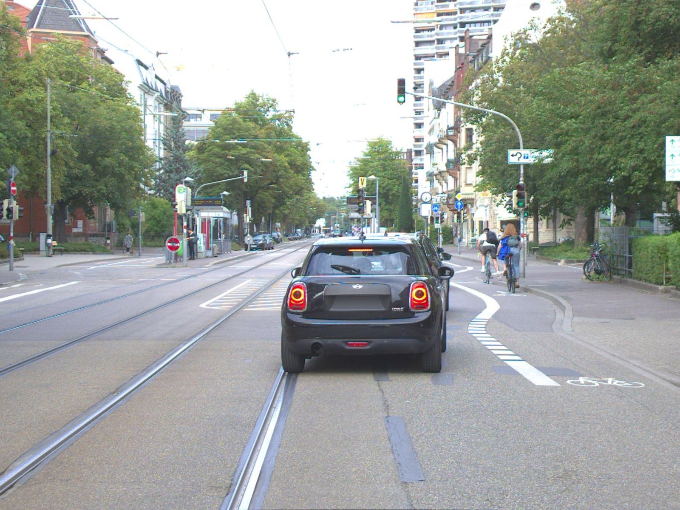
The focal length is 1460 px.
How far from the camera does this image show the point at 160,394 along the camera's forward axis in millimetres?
13529

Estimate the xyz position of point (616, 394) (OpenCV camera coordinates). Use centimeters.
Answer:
(265, 132, 1388)

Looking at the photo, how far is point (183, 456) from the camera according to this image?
9834 mm

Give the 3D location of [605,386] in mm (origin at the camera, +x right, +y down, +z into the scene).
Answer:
(2678, 1314, 14674)

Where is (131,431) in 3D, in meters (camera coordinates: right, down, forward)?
(-1.58, 1.33, 11.06)

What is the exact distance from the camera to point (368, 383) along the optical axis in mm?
14523

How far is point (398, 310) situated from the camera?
49.0ft

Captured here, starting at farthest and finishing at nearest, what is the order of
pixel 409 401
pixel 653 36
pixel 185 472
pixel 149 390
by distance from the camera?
1. pixel 653 36
2. pixel 149 390
3. pixel 409 401
4. pixel 185 472

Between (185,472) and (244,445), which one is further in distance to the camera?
(244,445)

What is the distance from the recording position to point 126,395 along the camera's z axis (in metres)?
13.7

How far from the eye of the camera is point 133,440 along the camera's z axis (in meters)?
10.6

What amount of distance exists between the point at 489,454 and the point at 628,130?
23.6 metres

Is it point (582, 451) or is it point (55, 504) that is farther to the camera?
point (582, 451)

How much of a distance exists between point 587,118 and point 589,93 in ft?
5.07

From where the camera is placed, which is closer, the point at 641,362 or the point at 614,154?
the point at 641,362

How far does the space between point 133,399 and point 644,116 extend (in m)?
21.1

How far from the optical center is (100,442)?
1048 centimetres

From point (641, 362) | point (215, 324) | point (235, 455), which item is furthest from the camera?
point (215, 324)

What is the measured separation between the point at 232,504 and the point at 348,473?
120 centimetres

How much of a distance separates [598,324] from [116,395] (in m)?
11.8

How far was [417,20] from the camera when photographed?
48289 millimetres

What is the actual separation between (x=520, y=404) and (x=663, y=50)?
75.0 feet

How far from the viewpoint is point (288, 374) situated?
51.3 ft
